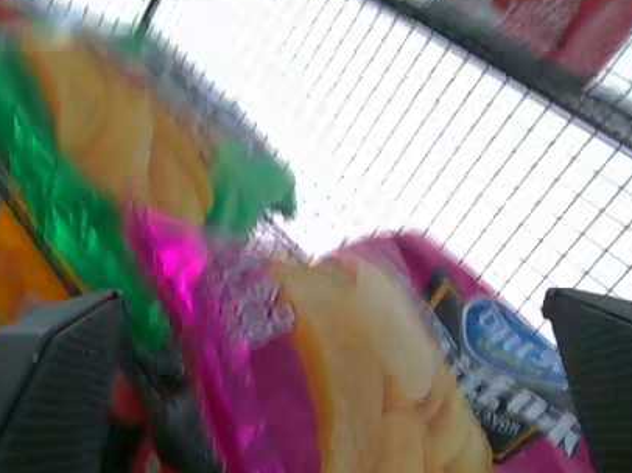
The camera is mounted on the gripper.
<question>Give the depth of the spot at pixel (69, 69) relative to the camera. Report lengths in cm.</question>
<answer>about 20.8 cm</answer>
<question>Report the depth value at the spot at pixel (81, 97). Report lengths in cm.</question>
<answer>about 20.5 cm</answer>
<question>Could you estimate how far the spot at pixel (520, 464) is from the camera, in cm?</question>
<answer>about 16.6 cm</answer>
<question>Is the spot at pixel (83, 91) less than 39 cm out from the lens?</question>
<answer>yes</answer>
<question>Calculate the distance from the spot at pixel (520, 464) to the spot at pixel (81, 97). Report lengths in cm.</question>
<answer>about 17.7 cm</answer>
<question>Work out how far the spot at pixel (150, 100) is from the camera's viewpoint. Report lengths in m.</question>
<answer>about 0.232 m</answer>
